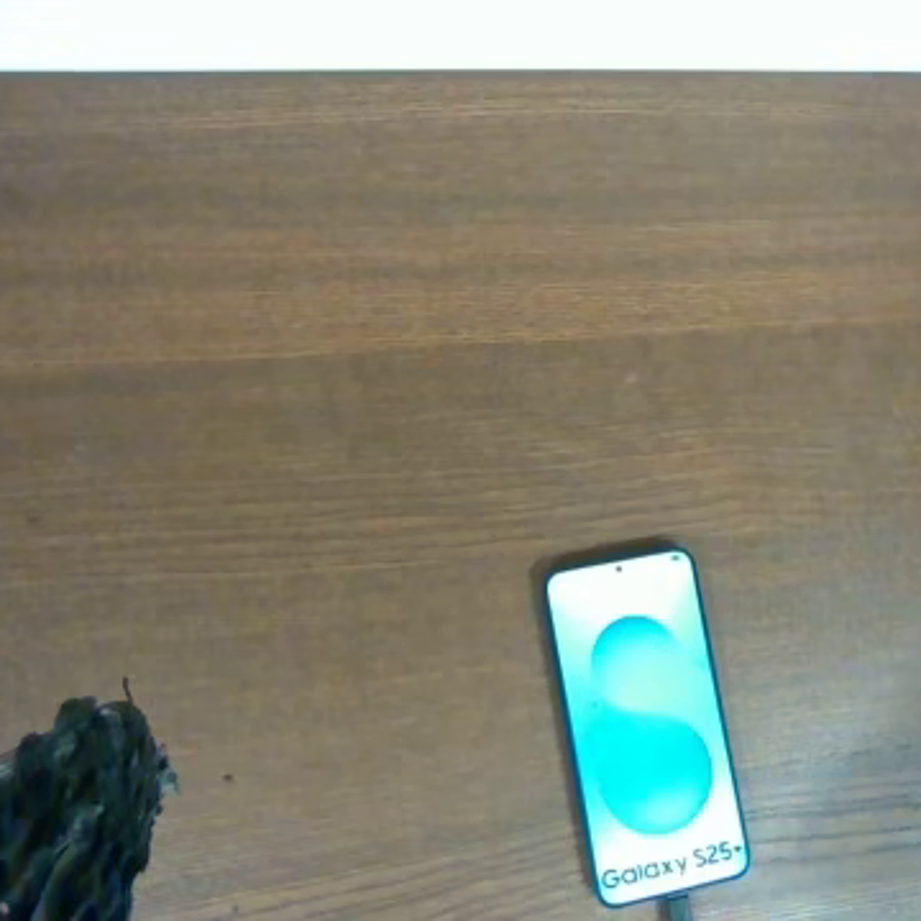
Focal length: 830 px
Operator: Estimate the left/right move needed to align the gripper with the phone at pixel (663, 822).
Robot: Right: 4.6cm
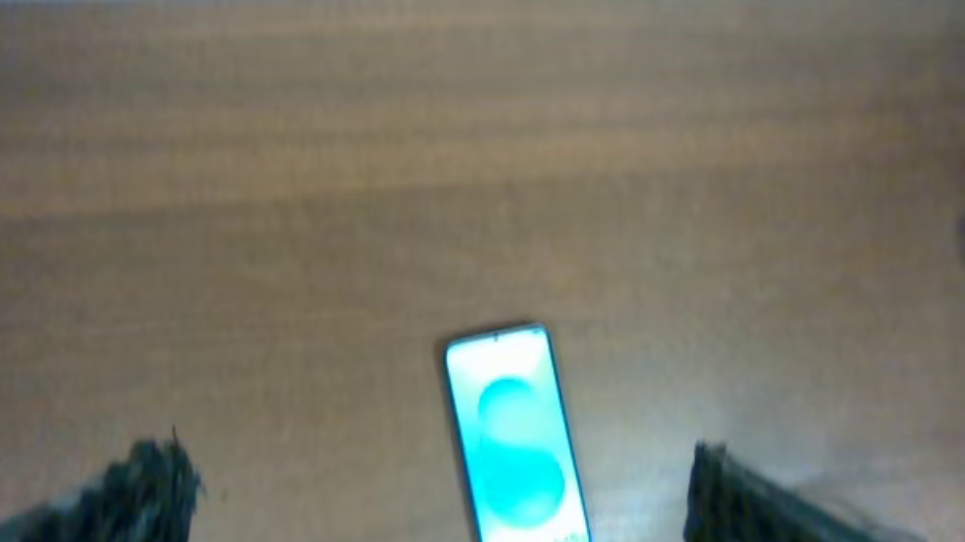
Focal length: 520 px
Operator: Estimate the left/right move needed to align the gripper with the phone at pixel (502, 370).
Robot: Right: 3.5cm
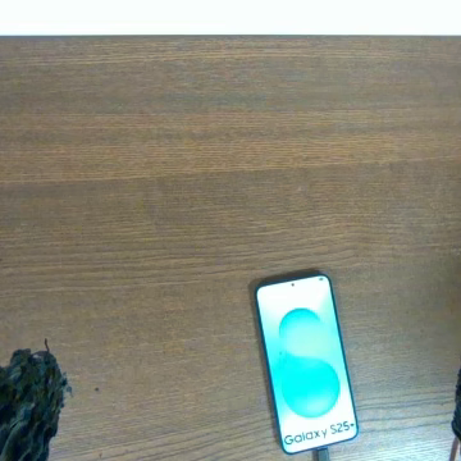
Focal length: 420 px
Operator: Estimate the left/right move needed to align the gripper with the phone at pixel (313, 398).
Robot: Right: 4.3cm
